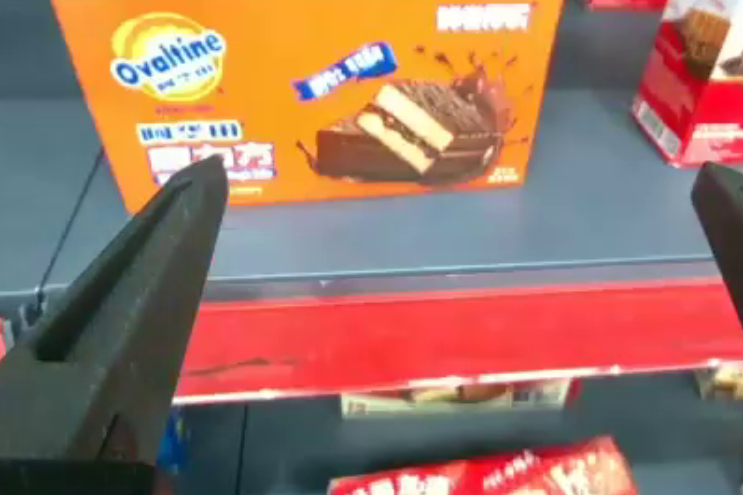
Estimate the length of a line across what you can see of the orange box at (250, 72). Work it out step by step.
Real size ≈ 18.5 cm
Endpoints: (78, 75), (545, 69)
Apparent size = √((545 - 78)² + (75 - 69)²) = 467 px
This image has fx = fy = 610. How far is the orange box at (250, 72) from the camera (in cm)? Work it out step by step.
Depth = focal length × real size / apparent size = 610 × 18.5 / 467 = 24.2 cm
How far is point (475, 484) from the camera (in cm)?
49.3
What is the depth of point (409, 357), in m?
0.255
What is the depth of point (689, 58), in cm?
29.1
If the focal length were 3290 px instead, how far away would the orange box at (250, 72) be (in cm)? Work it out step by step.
Depth = focal length × real size / apparent size = 3290 × 18.5 / 467 = 130.3 cm
